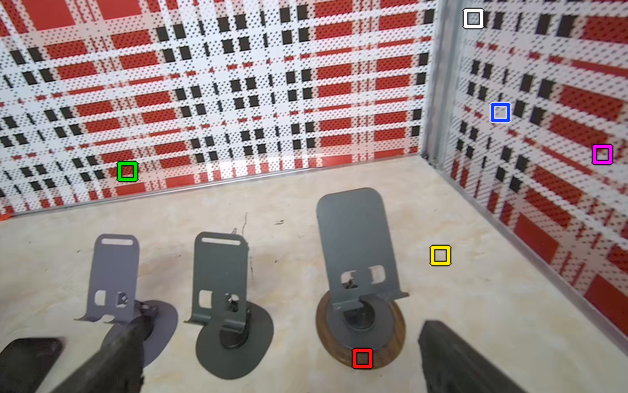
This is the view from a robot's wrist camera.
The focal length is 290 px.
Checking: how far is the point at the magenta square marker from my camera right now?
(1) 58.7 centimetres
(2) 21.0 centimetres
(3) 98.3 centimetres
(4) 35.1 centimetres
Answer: (4)
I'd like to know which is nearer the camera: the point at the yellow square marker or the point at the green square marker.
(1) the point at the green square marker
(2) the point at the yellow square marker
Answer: (2)
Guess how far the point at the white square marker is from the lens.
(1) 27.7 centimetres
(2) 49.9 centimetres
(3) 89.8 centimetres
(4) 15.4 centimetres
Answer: (2)
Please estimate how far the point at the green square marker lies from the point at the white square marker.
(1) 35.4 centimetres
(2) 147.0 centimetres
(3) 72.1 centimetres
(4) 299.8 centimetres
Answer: (3)
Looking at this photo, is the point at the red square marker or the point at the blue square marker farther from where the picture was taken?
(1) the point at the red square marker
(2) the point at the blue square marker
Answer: (2)
